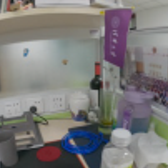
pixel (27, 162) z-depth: 39.4 centimetres.
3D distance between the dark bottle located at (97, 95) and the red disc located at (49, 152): 36.8 centimetres.
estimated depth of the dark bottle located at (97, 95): 71.4 centimetres.
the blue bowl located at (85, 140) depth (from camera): 53.1 centimetres.
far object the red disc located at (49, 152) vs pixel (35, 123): Pixel (35, 123).
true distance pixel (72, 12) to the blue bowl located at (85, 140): 47.4 centimetres.
